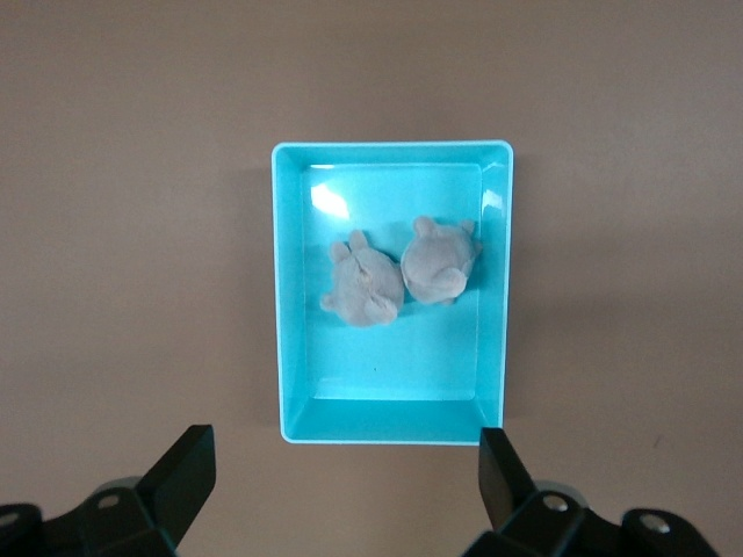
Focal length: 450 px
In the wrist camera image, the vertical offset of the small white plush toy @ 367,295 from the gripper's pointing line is 2.0 cm up.
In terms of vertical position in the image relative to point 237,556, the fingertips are further up.
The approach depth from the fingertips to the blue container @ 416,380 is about 41.6 cm.
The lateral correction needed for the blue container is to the right.
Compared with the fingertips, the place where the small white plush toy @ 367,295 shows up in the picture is higher.
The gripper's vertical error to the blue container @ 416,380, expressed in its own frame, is 10.1 cm down.
